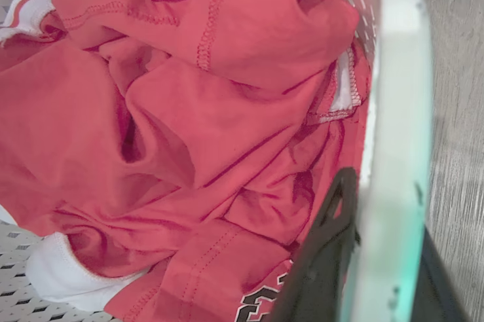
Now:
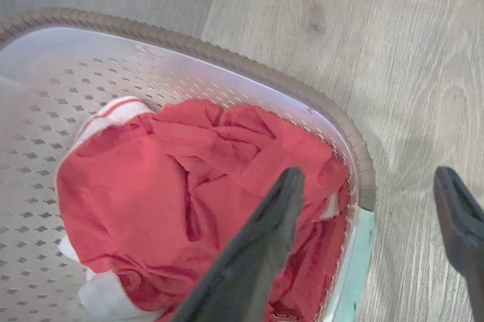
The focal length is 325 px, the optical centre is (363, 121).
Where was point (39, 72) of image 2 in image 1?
out of view
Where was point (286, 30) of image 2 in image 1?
out of view
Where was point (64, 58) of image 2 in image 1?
out of view
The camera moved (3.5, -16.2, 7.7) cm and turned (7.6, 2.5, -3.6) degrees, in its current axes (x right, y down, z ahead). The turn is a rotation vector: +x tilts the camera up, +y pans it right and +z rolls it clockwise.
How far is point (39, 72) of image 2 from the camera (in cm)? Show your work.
In image 1: out of view, so can't triangulate
Estimated depth ~ 22.9 cm
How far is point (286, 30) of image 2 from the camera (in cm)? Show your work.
In image 1: out of view, so can't triangulate
Estimated depth ~ 36.7 cm
